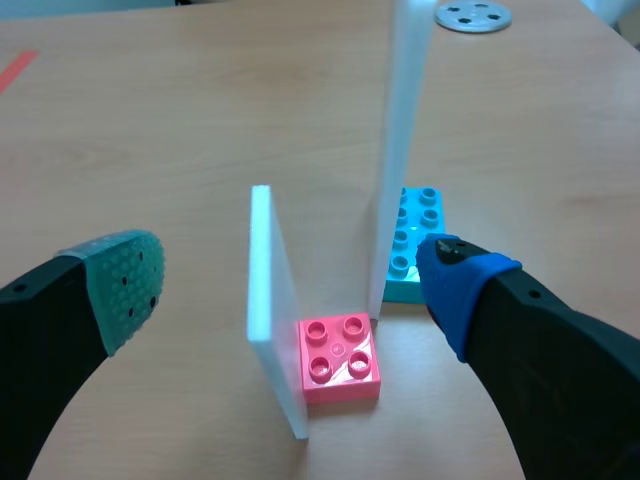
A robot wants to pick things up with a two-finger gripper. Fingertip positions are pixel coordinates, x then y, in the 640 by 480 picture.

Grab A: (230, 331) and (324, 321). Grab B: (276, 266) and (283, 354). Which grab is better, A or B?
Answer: A

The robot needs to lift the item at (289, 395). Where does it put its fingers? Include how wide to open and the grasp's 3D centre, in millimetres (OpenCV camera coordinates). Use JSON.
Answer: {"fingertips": [[233, 313], [320, 302]], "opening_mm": 29, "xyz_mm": [-16, 23, 128]}

